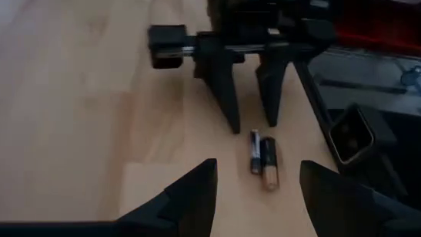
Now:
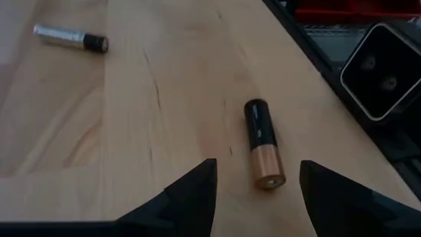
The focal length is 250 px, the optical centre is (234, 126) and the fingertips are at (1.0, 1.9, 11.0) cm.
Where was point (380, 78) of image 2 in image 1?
[349, 139]
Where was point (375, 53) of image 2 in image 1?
[348, 124]
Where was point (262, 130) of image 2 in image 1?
[270, 156]
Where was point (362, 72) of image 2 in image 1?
[340, 132]
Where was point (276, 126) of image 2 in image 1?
[280, 153]
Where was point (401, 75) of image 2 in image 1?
[359, 140]
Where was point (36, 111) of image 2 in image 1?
[149, 125]
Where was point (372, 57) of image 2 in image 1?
[347, 125]
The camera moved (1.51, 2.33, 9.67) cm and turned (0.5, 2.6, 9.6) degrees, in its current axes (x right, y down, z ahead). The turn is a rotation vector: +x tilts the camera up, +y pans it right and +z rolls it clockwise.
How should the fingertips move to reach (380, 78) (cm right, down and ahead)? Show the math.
Match in image 1: (349, 139)
Lens distortion: small
Corrected for the turn = (349, 139) rotated by (-0.5, -2.6, -9.6) degrees = (336, 123)
Shift in y = 123 - 78 = 45 px
Pixels from centre = 123 - 126 = -3 px
Depth = (focal length * move down - pixels from centre * move ahead) / shift = (250 * 2.33 - (-3) * 9.67) / 45 = (582.5 - (-29.01)) / 45 = 611.51 / 45 = 13.6 cm
Right of the camera = (x - centre x) * depth / focal length = (380 - 234) * 13.6 / 250 = 7.9 cm
Down from the camera = (y - centre y) * depth / focal length = (78 - 126) * 13.6 / 250 = -2.6 cm
Offset = (right, down, depth) - fingertips = (7.9, -2.6, 13.6) - (1.0, 1.9, 11.0) = (6.9, -4.5, 2.6) cm
If I closed now, would that point be between the fingertips? no
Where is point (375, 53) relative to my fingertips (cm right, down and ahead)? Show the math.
Match in image 1: (348, 124)
Lens distortion: small
Corrected for the turn = (348, 124) rotated by (-0.5, -2.6, -9.6) degrees = (333, 109)
Shift in y = 109 - 53 = 56 px
Pixels from centre = 109 - 126 = -17 px
Depth = (focal length * move down - pixels from centre * move ahead) / shift = (250 * 2.33 - (-17) * 9.67) / 56 = (582.5 - (-164.39)) / 56 = 746.89 / 56 = 13.3 cm
Right of the camera = (x - centre x) * depth / focal length = (375 - 234) * 13.3 / 250 = 7.5 cm
Down from the camera = (y - centre y) * depth / focal length = (53 - 126) * 13.3 / 250 = -3.9 cm
Offset = (right, down, depth) - fingertips = (7.5, -3.9, 13.3) - (1.0, 1.9, 11.0) = (6.5, -5.8, 2.3) cm
If I closed now, would that point be between the fingertips? no
